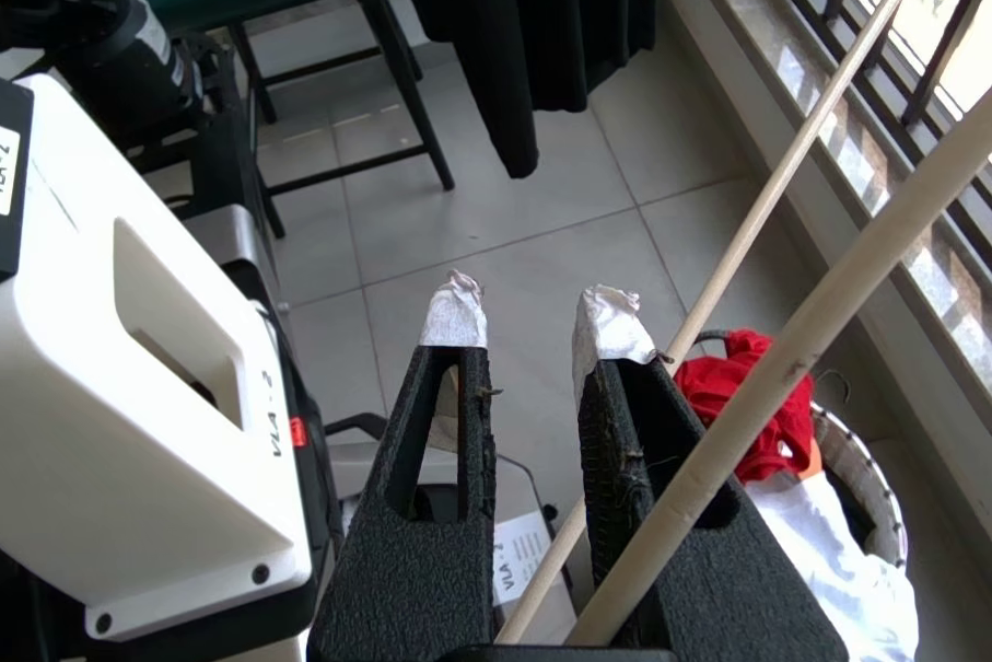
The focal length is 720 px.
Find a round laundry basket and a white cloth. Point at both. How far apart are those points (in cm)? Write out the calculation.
Round laundry basket: pixel (848, 459), depth: about 87.2 cm
White cloth: pixel (863, 590), depth: about 75.8 cm
Gap in the image plane: about 12.8 cm
Depth gap = 87.2 - 75.8 = 11.4 cm
Distance = sqrt(gap in the image plane^2 + depth gap^2) = sqrt(12.8^2 + 11.4^2) = 17.1 cm
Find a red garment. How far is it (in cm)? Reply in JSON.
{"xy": [708, 376], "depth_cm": 85.2}
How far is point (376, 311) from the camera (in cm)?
150.1
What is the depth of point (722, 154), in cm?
150.7
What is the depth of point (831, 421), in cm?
87.9
